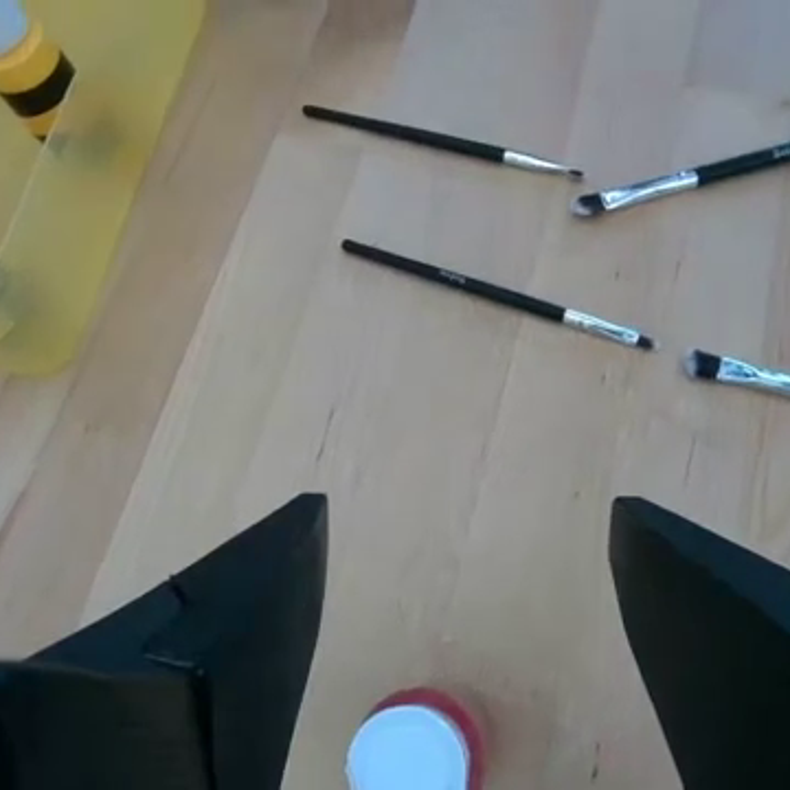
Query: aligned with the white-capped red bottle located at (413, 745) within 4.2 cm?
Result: Nope.
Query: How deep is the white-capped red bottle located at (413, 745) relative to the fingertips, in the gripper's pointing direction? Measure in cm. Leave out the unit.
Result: 2.5
